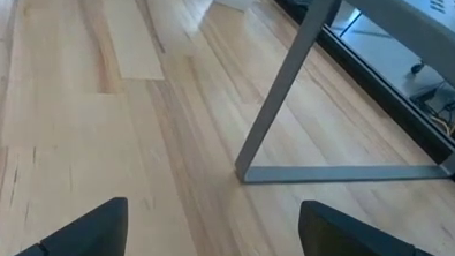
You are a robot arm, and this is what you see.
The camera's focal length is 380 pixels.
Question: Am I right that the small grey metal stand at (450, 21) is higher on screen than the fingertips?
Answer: Yes.

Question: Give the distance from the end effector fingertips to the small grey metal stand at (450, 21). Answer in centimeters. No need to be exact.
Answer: It's 11 cm.

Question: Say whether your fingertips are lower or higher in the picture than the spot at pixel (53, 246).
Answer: The fingertips are higher in the picture.

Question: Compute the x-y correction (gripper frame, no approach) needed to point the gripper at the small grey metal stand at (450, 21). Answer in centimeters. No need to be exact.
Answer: Go 9 cm to the right and 5 cm up.

